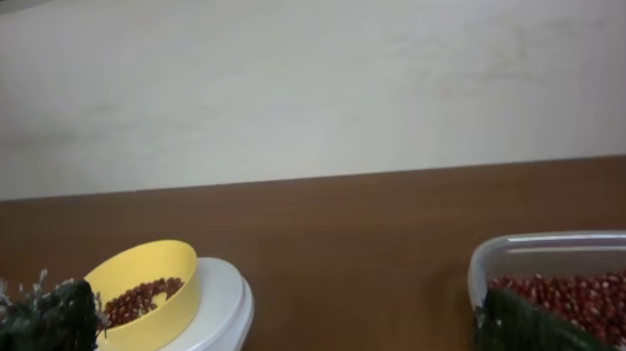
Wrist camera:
> Checking: how far is the surface at (x=229, y=320) from my camera right now (millimetres)? Tell me briefly.
I'd estimate 366 mm.
> From this vantage point, how far off is the surface at (x=160, y=272) (millimetres)? Tell me briefly.
413 mm, roughly.
> what depth is the surface at (x=364, y=161) at
I need it in millimetres. Tell me briefly.
It's 656 mm away.
> I'd like the distance from the camera to the surface at (x=410, y=340). I need it in millimetres. Tell me briefly.
357 mm.
> Is it the case that the surface at (x=283, y=253) lies farther from the camera than the surface at (x=183, y=236)? Return a boolean.
False
> Depth reading at the surface at (x=173, y=9) (millimetres)? Tell me briefly.
The surface at (x=173, y=9) sits about 600 mm away.
